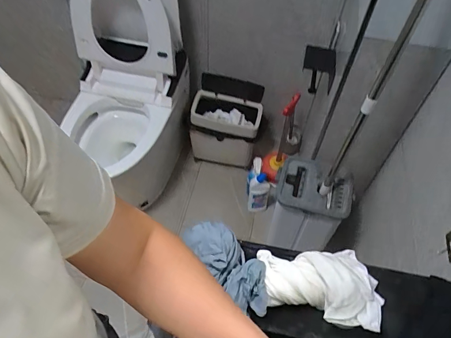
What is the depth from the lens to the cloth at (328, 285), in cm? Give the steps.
Edge pixels: (265, 278), (384, 299)
True span across the line of sight ≈ 18.3 cm
Span in pixels = √((384 - 265)² + (299 - 278)²) = 121 px
Focal length ≈ 350 px
Distance from the camera = focal length × true span / span in pixels = 350 × 18.3 / 121 = 52.9 cm
